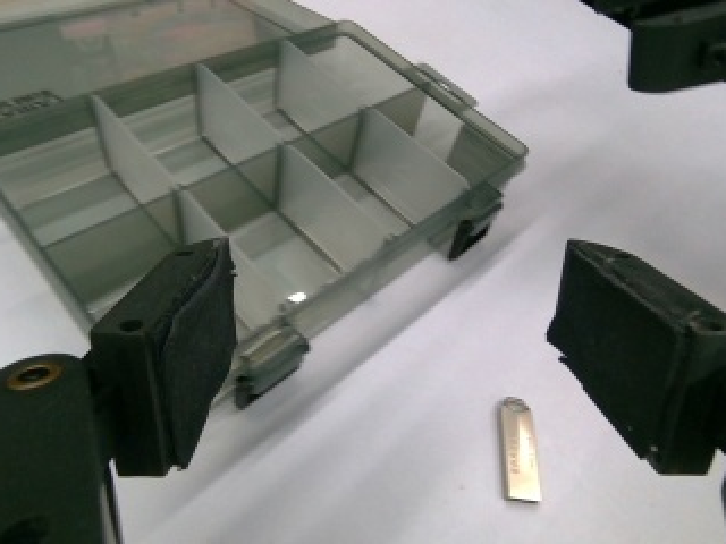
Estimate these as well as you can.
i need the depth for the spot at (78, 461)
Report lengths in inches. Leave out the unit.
1.9
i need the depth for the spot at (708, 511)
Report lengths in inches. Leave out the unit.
7.4
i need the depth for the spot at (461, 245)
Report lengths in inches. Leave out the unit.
8.9
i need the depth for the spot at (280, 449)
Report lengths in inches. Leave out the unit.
6.7
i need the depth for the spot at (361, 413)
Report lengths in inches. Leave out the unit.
7.3
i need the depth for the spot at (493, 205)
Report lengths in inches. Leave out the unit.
8.7
